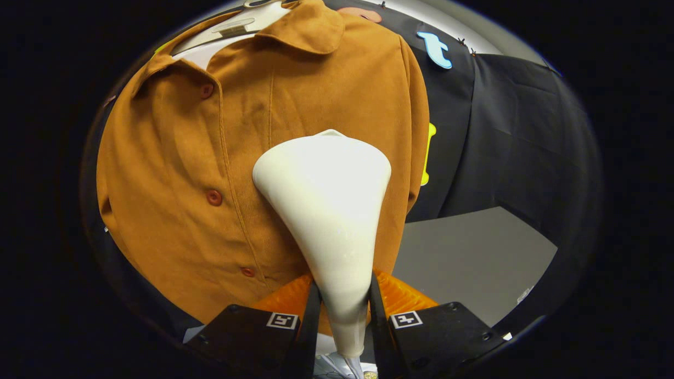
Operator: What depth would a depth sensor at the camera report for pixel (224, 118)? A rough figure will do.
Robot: Pixel (224, 118) sits about 103 mm away.
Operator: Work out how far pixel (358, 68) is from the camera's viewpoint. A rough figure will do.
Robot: About 116 mm.
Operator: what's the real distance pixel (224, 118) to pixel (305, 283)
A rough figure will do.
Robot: Looks like 149 mm.
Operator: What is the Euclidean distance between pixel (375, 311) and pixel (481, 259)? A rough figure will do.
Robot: Just about 308 mm.
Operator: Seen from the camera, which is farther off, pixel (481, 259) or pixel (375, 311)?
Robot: That would be pixel (481, 259).
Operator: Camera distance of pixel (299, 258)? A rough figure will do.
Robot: 157 mm from the camera.
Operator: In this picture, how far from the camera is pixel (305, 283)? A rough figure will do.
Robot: Its depth is about 111 mm.
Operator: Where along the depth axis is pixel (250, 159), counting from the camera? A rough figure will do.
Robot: That's 122 mm.
